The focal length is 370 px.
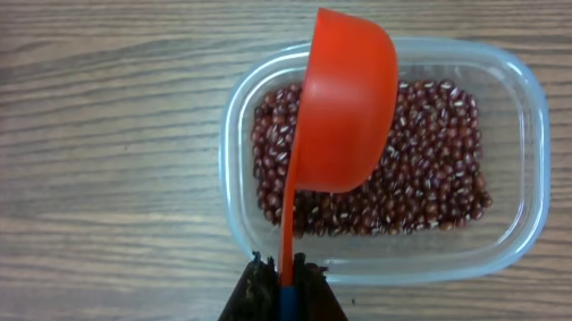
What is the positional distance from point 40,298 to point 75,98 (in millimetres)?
144

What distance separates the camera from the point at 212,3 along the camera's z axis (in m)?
0.245

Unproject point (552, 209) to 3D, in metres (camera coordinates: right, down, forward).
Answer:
(0.183, 0.034, 0.248)

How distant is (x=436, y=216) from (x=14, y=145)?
28.3 cm

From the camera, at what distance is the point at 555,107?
24.2 centimetres

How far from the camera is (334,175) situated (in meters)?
0.113

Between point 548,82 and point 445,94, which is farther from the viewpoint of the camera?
point 548,82

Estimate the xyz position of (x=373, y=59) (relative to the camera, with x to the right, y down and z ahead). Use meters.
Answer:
(0.026, -0.029, 0.105)

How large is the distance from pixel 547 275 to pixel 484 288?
0.148ft

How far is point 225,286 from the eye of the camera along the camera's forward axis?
26.0cm

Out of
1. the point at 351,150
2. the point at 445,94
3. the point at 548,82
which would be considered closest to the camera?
the point at 351,150

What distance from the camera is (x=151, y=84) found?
0.250 meters

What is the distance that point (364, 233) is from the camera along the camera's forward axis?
0.707 ft

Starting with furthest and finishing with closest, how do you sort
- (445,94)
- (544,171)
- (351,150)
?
(445,94) → (544,171) → (351,150)

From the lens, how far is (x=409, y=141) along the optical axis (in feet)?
0.742

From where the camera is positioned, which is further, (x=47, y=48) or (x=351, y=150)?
(x=47, y=48)

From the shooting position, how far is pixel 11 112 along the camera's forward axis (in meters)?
0.255

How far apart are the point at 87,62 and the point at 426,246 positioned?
0.264 m

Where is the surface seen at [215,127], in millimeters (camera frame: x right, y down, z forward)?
(-48, -23, 251)

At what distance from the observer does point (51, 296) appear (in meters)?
0.264

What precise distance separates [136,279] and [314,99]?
219 mm

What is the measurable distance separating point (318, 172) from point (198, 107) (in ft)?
0.525
